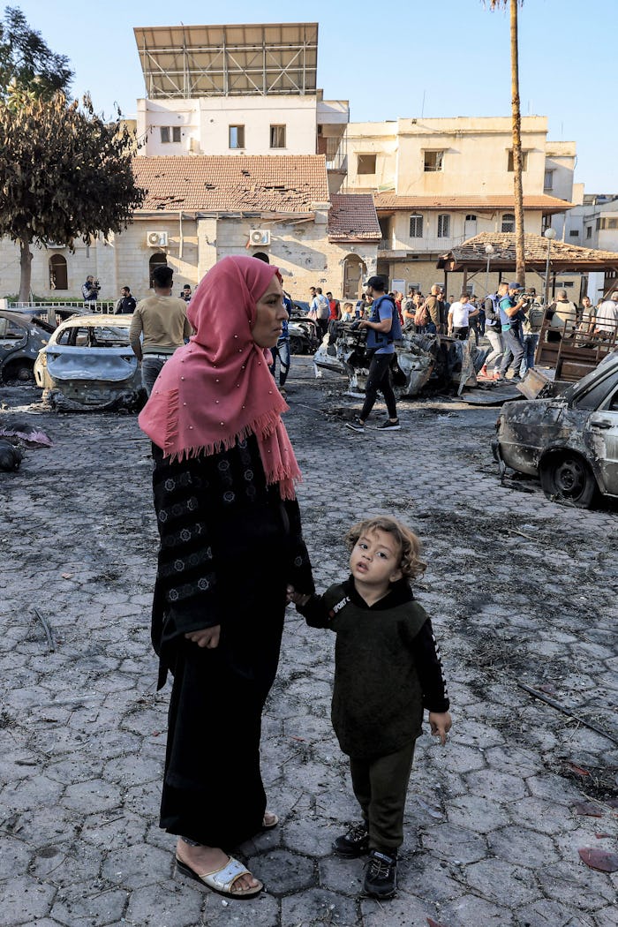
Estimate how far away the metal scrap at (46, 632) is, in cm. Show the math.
Edges: (34, 606), (53, 652)
Actual size ≈ 28.9 cm
Size in the image = √((53 - 34)² + (652 - 606)²) = 50 px
Focal length ≈ 750 px
Depth = focal length · actual size / size in the image = 750 · 28.9 / 50 = 433.5 cm
